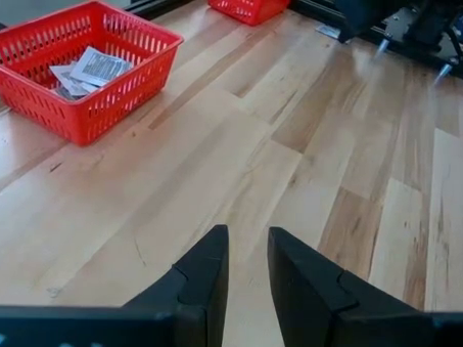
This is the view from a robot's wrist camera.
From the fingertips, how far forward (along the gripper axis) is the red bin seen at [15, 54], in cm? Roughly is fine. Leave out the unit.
22
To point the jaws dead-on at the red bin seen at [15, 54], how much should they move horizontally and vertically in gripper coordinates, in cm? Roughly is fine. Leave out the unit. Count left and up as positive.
(20, 7)
